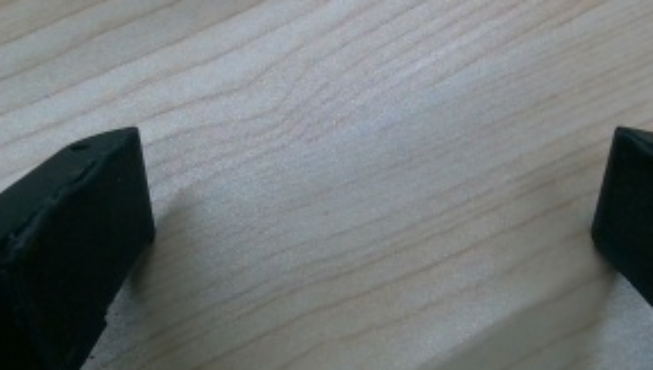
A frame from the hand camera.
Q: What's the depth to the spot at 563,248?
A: 4.0 inches
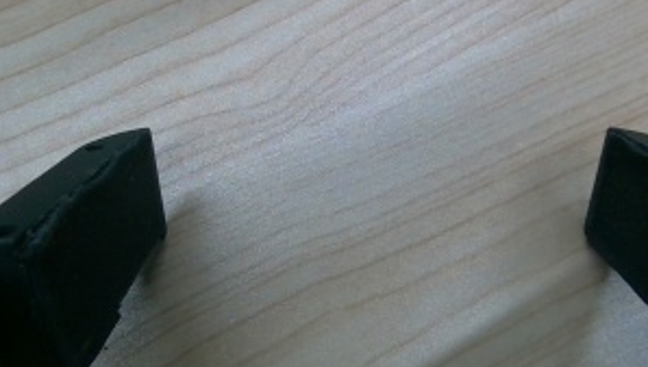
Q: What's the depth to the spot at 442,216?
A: 4.1 inches
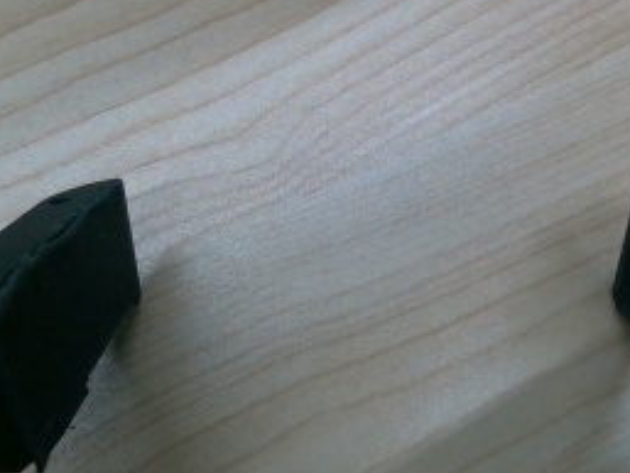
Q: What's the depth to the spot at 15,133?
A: 4.6 inches
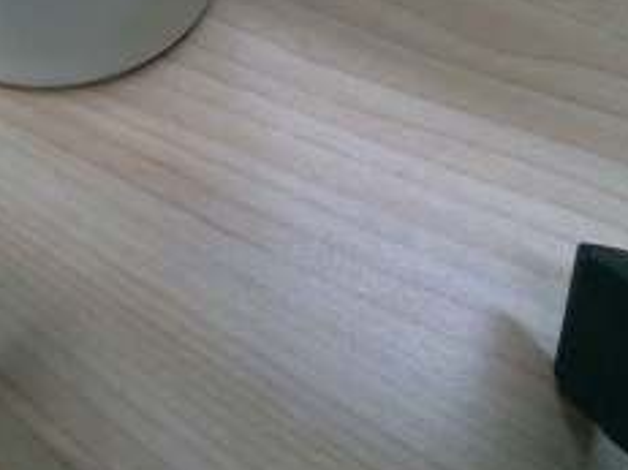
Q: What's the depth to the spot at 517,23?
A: 5.5 inches
